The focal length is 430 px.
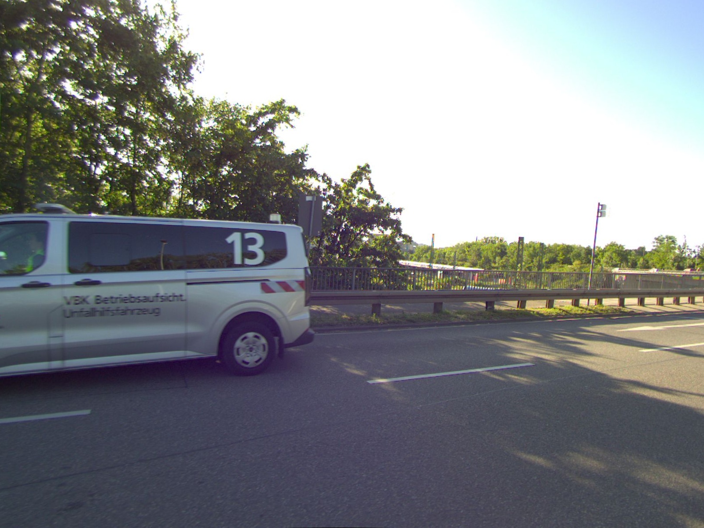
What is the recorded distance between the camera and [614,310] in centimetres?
1472

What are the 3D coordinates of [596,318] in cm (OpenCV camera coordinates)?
(699, 149, 1260)

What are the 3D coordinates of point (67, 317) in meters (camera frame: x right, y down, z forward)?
(-3.09, 0.55, 4.60)

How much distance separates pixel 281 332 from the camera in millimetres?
5720

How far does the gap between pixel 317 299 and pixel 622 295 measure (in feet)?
58.5

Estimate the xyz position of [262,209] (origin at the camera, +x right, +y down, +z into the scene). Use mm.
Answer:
(-2522, -1477, 12134)

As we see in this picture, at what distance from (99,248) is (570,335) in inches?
353

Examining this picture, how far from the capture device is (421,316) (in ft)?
35.8

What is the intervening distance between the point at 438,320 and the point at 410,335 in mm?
2403

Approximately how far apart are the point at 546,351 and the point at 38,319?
291 inches

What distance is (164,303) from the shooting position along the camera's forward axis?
5.03m

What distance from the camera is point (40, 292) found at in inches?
178

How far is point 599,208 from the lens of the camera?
14.8 metres

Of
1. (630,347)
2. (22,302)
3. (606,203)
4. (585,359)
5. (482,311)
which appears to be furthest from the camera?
(606,203)

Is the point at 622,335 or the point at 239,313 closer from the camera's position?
the point at 239,313

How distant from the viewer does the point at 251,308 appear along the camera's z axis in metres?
5.52

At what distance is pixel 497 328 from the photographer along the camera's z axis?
1016 centimetres

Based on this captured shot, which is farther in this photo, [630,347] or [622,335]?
[622,335]

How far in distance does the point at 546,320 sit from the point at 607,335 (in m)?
1.85

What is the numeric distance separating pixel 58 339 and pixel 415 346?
5281mm

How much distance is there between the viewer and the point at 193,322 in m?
5.21

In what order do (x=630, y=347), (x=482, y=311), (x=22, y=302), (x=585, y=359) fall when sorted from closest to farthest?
(x=22, y=302), (x=585, y=359), (x=630, y=347), (x=482, y=311)
